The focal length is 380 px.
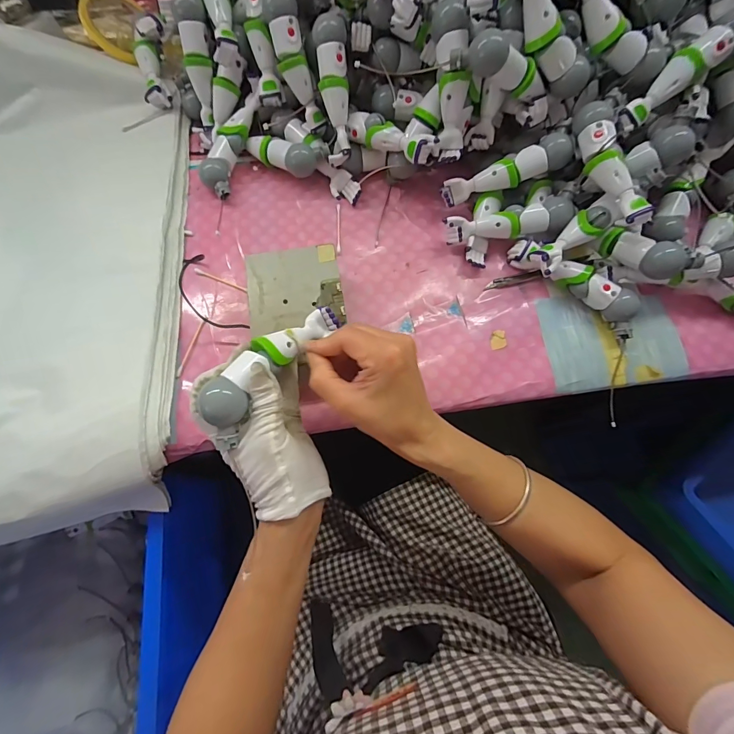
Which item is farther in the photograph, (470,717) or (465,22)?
(465,22)

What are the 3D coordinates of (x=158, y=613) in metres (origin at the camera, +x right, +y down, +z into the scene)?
(-0.207, 0.241, 0.384)

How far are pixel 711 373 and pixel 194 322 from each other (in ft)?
1.83

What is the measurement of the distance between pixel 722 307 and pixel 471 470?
361 mm

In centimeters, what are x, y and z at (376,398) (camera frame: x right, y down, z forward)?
(0.6, 2.2, 28.2)

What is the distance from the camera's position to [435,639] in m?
0.39

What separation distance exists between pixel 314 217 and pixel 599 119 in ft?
1.03

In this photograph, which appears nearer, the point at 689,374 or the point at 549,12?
the point at 549,12

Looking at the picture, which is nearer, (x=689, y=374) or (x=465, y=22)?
(x=465, y=22)

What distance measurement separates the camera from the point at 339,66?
398mm

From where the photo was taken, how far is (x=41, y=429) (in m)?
0.36

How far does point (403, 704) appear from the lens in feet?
0.83

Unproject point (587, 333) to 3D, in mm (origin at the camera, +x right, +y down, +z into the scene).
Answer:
(237, -39, 428)

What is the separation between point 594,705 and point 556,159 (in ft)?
1.49

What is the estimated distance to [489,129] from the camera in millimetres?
425

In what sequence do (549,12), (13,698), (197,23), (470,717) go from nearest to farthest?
(470,717)
(549,12)
(197,23)
(13,698)

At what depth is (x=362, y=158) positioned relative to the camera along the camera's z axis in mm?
457

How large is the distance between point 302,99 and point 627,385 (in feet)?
1.57

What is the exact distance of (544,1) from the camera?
1.120 ft

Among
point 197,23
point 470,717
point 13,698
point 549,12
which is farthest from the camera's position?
point 13,698

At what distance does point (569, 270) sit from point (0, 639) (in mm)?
958

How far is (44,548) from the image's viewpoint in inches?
25.32

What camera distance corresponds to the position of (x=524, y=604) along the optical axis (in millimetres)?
465
